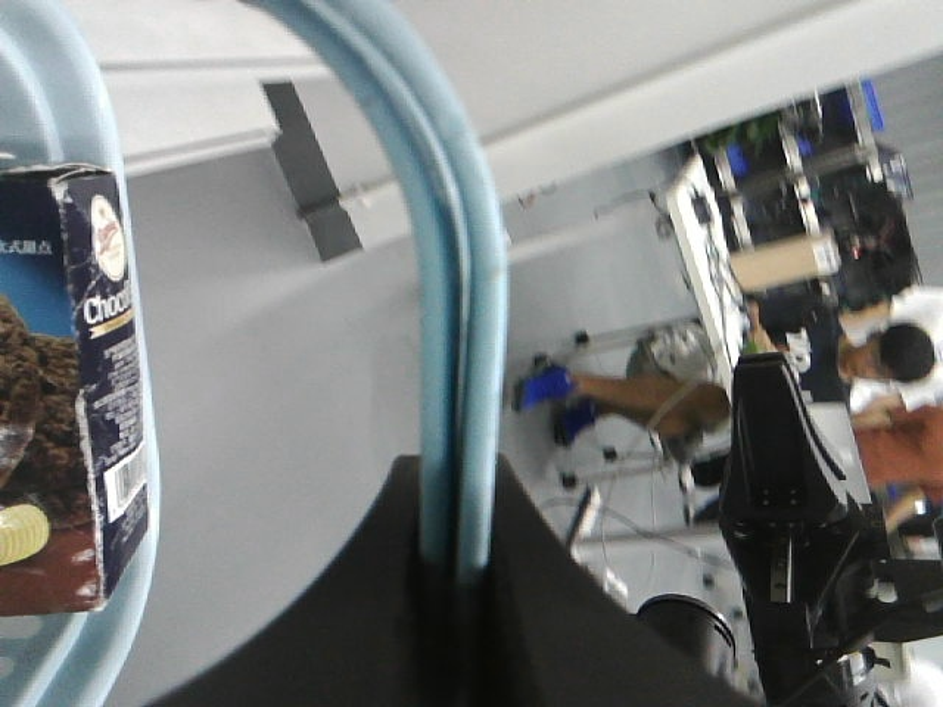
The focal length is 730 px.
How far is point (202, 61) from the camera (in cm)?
81.8
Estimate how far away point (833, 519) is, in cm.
33.6
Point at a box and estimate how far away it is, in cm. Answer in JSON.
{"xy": [74, 479], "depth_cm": 20.5}
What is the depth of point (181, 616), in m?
1.086
